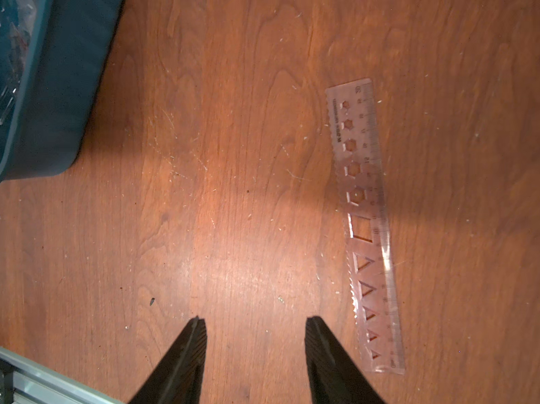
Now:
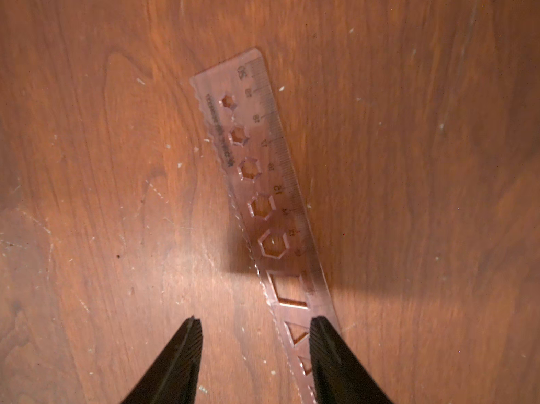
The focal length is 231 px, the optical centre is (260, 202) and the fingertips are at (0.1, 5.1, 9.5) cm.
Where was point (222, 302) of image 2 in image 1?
[312, 232]
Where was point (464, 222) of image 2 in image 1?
[488, 198]
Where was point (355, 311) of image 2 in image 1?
[406, 252]
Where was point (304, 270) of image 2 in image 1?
[374, 215]
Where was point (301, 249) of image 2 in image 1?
[375, 201]
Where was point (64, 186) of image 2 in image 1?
[226, 142]
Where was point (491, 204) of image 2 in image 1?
[507, 187]
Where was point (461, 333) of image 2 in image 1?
[481, 278]
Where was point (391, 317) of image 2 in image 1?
[430, 259]
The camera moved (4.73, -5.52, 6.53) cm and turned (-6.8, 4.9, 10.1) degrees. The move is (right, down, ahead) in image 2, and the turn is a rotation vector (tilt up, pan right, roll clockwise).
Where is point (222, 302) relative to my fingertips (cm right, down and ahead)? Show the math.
Same point in image 1: (312, 232)
Lens distortion: small
With the camera's turn undone = (312, 232) rotated by (6.8, -4.9, -10.1) degrees = (293, 197)
Disparity in y = 197 - 302 = -105 px
Pixels from centre = 197 - 202 = -5 px
Depth = (focal length × move down - pixels from centre × move ahead) / disparity = (231 × (-5.52) - (-5) × 6.53) / (-105) = (-1275.12 - (-32.65)) / (-105) = -1242.47 / (-105) = 11.8 cm
Right of the camera ≈ -1.9 cm
Down from the camera ≈ 4.8 cm
From the fingertips = (right, down, depth) - fingertips = (-1.9, 4.8, 11.8) - (0.1, 5.1, 9.5) = (-2.0, -0.3, 2.3) cm
Would closing now pinch that exact spot? no
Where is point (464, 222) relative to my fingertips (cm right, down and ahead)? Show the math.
Same point in image 1: (488, 198)
Lens distortion: small
With the camera's turn undone = (488, 198) rotated by (6.8, -4.9, -10.1) degrees = (449, 136)
Disparity in y = 136 - 222 = -86 px
Pixels from centre = 136 - 202 = -66 px
Depth = (focal length × move down - pixels from centre × move ahead) / disparity = (231 × (-5.52) - (-66) × 6.53) / (-86) = (-1275.12 - (-430.98)) / (-86) = -844.14 / (-86) = 9.8 cm
Right of the camera = (x - centre x) × depth / focal length = (464 - 260) × 9.8 / 231 = 8.7 cm
Down from the camera = (y - centre y) × depth / focal length = (222 - 202) × 9.8 / 231 = 0.8 cm
From the fingertips = (right, down, depth) - fingertips = (8.7, 0.8, 9.8) - (0.1, 5.1, 9.5) = (8.6, -4.3, 0.3) cm
Would closing now pinch that exact spot? no
